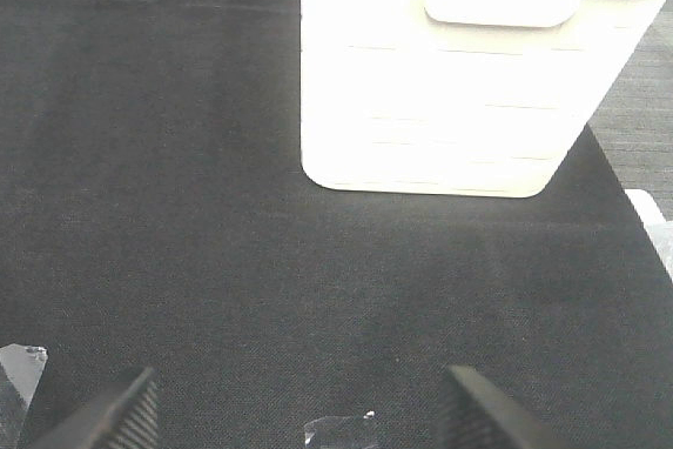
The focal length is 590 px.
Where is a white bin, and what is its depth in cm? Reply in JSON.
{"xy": [449, 126], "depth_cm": 42.4}
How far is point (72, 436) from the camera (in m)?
0.092
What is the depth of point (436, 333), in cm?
40.4
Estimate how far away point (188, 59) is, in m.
0.592
